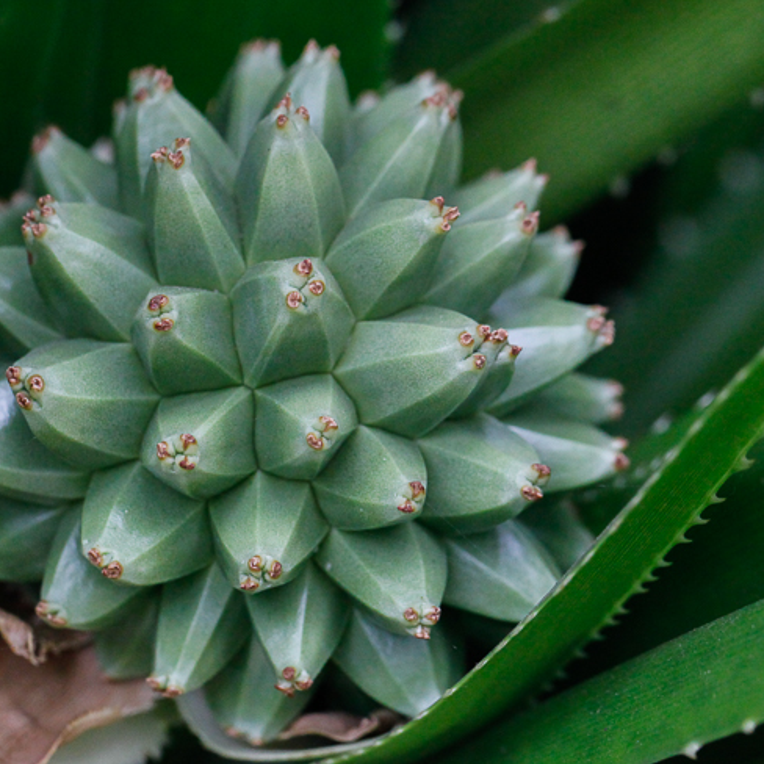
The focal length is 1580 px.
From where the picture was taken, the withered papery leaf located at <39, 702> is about 0.32 meters away.
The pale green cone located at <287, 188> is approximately 0.02 meters in width.
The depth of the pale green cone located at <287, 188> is 0.30 meters.
